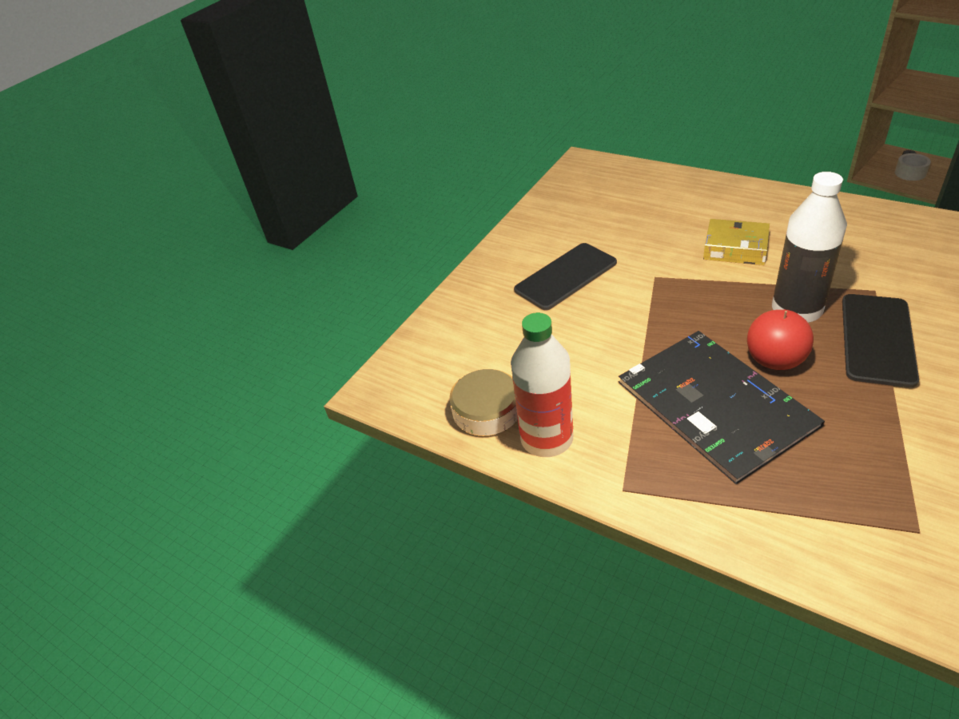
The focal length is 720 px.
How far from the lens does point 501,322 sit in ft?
3.261

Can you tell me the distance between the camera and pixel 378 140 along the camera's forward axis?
3123 mm

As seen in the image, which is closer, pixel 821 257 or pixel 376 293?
pixel 821 257

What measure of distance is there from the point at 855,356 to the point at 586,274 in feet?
1.198

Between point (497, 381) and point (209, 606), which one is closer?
point (497, 381)

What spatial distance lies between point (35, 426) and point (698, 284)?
1.943 meters

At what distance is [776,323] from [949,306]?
10.51 inches

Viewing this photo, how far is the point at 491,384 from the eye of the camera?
0.860 metres

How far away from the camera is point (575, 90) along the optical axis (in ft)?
10.622

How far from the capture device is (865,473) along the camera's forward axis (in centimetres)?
74.7

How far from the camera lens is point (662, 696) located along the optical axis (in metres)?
1.333

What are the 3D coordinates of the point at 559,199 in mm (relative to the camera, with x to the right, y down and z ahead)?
(133, -269, 1203)

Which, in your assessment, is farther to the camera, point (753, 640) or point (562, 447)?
point (753, 640)

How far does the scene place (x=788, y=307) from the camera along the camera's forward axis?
35.88 inches

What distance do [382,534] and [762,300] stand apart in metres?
1.048

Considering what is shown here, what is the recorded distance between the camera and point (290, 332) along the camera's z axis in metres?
2.239

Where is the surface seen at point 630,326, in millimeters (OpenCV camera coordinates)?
(201, -44, 956)
